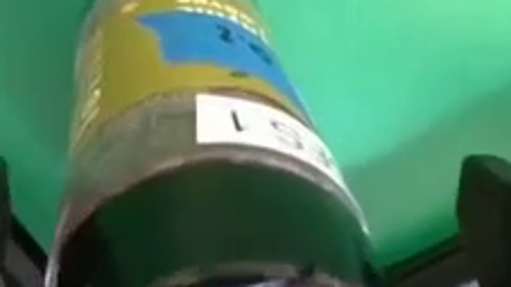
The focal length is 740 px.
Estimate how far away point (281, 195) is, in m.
0.08
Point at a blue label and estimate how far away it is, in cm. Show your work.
Location: (204, 39)
Edges: (139, 21), (280, 70)
Span in the image = √((280 - 139)² + (70 - 21)²) = 149 px
Actual span ≈ 2.6 cm
Distance = focal length × actual span / span in the image = 740 × 2.6 / 149 = 12.9 cm
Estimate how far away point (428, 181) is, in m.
0.19
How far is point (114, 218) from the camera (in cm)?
8.5
